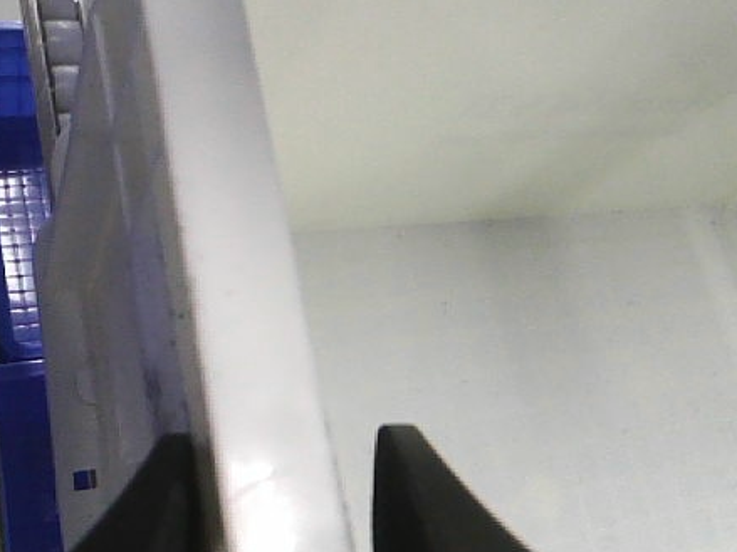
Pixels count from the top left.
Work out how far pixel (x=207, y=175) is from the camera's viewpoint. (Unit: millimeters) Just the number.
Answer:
117
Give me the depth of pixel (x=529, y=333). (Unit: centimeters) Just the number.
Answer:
38.2
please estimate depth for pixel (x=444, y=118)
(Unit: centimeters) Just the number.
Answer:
28.8
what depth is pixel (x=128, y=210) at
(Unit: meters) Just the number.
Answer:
0.148
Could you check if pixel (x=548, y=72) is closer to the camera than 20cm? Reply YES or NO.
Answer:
NO
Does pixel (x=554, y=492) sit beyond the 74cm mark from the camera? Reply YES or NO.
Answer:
NO
